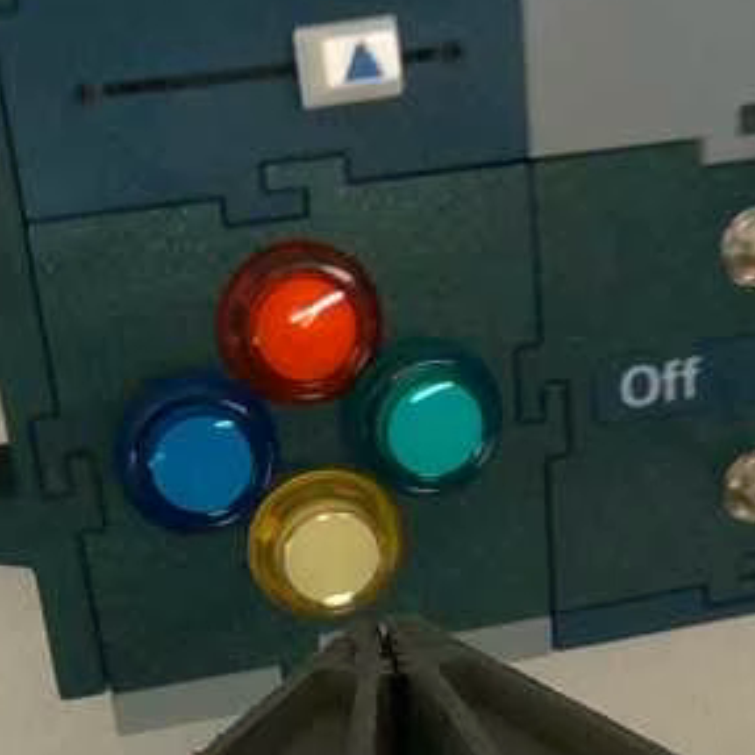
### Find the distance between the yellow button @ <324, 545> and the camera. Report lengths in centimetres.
23.1 cm or so.

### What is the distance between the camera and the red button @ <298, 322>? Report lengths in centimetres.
21.7 cm or so.

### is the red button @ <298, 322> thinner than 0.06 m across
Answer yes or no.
Yes

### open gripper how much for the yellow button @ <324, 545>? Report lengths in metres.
About 0.032 m across.

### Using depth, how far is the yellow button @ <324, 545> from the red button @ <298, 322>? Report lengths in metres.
Looks like 0.046 m.

